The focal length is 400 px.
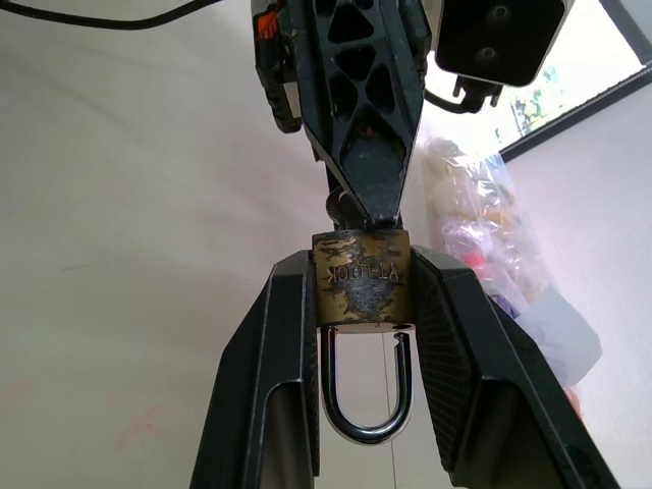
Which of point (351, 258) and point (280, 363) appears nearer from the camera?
point (280, 363)

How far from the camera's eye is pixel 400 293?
0.092 metres

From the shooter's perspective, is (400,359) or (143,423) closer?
(400,359)

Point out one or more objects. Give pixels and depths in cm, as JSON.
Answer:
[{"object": "brass padlock", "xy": [363, 277], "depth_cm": 9.3}]

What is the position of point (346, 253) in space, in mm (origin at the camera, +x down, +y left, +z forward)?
(2, -6, 95)

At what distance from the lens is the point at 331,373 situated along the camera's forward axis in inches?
3.59

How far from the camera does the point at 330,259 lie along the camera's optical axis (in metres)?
0.095

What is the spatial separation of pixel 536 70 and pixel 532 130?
0.906 meters

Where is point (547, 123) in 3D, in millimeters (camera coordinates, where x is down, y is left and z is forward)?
(-277, -518, 910)

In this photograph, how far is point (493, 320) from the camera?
66mm

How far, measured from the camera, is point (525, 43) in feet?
0.464

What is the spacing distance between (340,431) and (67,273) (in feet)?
0.550

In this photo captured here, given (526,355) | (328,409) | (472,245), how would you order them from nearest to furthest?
1. (526,355)
2. (328,409)
3. (472,245)

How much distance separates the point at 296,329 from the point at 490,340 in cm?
3.1

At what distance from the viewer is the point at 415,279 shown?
92mm

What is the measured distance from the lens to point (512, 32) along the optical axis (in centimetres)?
13.9

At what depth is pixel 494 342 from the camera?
0.062 m

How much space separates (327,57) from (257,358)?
2.81 inches
